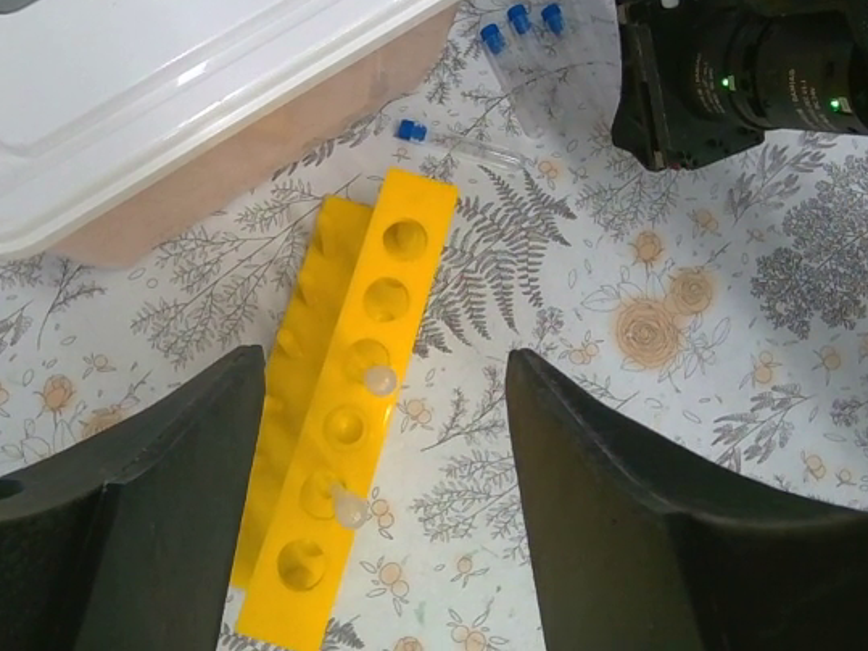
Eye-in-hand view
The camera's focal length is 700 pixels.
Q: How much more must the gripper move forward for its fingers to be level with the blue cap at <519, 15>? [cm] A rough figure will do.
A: 36 cm
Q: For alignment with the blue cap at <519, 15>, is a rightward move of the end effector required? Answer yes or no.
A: yes
